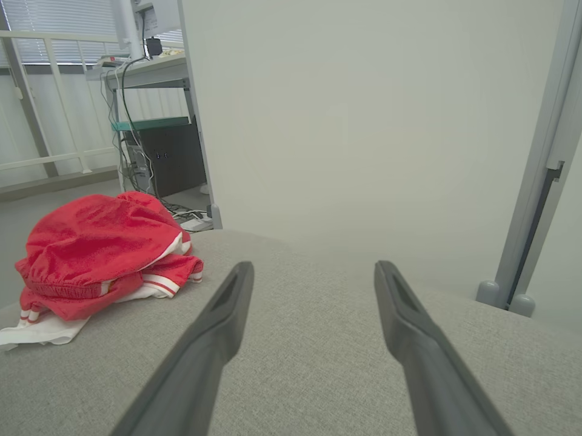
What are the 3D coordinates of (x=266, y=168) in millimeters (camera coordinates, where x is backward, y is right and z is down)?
(-946, -76, -153)

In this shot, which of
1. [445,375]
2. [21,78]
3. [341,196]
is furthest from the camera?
[21,78]

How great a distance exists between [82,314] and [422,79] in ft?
2.184

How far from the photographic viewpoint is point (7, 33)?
218.4 centimetres

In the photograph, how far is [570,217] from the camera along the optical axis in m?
0.468

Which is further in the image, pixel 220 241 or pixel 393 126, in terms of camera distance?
pixel 393 126

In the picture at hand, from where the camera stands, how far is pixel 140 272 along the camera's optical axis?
1.300 feet

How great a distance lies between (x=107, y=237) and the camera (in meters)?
0.375

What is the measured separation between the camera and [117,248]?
38.2cm

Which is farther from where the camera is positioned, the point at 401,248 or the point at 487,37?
the point at 401,248

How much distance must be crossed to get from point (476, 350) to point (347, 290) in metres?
0.161

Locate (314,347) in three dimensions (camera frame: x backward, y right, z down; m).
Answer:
(-0.283, 0.023, 0.128)

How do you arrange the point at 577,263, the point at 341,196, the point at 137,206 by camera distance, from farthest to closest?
the point at 341,196, the point at 577,263, the point at 137,206

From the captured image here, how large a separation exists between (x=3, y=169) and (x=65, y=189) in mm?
400

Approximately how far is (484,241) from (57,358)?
0.703 meters

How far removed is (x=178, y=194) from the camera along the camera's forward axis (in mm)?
2254

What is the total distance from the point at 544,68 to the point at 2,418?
80.2 cm

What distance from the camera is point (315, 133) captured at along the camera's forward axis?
30.95 inches

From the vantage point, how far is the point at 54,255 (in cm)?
35.2

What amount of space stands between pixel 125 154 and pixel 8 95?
3.507 feet

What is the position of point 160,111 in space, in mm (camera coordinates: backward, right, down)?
(-2820, -1172, -956)

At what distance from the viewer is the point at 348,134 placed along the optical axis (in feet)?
2.376

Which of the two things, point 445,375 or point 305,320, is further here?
point 305,320
